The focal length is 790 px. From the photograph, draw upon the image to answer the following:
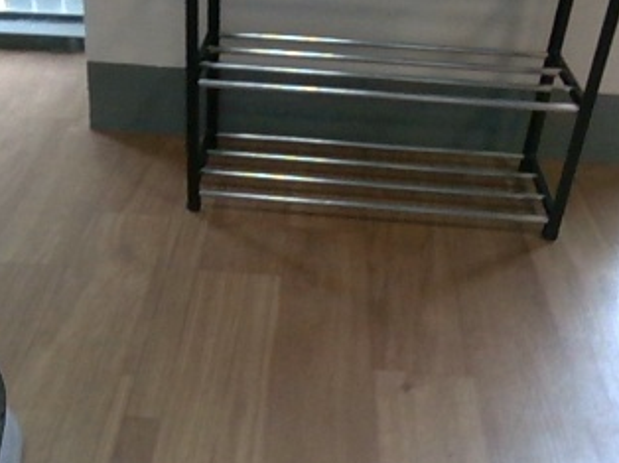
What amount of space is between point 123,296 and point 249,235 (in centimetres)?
20.1

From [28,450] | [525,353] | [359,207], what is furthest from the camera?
[359,207]

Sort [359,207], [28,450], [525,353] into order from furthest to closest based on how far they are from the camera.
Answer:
[359,207]
[525,353]
[28,450]

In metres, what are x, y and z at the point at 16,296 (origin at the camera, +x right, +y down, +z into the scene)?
(-0.340, 0.076, 0.891)

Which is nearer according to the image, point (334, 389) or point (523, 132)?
point (334, 389)

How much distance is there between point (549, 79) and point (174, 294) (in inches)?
27.06

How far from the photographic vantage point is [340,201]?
1119mm

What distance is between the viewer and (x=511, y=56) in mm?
1230

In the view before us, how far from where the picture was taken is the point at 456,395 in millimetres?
818

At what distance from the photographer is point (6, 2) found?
177.5 cm

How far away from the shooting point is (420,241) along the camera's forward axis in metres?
1.049

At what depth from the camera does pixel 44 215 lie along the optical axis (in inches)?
41.12

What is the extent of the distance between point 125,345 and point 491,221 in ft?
1.773

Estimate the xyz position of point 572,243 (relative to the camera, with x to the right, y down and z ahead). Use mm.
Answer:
(345, 15, 1069)

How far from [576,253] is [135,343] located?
581mm

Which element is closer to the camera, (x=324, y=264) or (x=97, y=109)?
(x=324, y=264)

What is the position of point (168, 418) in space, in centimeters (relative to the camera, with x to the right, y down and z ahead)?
(-13.7, 18.1, 75.7)

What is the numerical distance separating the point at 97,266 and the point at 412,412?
1.370ft

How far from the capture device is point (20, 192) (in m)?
1.092

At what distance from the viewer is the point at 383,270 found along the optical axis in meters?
0.986

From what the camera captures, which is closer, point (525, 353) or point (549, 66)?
point (525, 353)

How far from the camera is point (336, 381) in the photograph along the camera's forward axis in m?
0.819

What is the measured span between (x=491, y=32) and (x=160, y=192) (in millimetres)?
568
